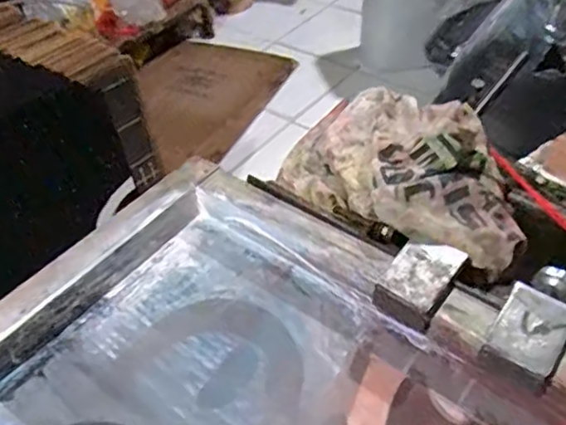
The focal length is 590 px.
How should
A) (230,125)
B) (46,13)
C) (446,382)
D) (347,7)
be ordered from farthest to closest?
(347,7) → (230,125) → (46,13) → (446,382)

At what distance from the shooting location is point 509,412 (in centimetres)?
47.3

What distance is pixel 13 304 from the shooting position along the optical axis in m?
0.522

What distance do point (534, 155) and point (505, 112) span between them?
0.487 ft

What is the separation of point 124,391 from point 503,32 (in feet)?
3.137

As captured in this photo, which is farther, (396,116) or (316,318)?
(396,116)

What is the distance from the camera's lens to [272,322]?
54.3cm

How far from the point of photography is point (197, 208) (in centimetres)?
63.5

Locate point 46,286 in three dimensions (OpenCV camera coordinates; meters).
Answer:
(-0.214, 0.067, 0.535)

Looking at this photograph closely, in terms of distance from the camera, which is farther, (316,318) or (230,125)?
(230,125)

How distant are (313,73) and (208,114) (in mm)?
429

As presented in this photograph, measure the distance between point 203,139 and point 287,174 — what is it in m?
1.307

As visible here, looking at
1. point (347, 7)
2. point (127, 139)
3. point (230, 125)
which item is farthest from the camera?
point (347, 7)

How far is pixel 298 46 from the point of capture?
2.253 meters

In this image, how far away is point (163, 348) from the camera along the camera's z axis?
531 mm

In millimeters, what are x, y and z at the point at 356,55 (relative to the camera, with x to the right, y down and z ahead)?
(279, -598, 2251)

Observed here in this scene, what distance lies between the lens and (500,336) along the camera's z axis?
0.468 m

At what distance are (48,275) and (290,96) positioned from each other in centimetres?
165.8

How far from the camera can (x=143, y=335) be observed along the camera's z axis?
542mm

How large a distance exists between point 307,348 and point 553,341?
0.199m

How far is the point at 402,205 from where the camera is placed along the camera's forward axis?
0.543m

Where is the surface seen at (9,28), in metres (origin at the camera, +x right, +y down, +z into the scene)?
(-0.600, -0.404, 1.301)

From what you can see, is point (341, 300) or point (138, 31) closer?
point (341, 300)
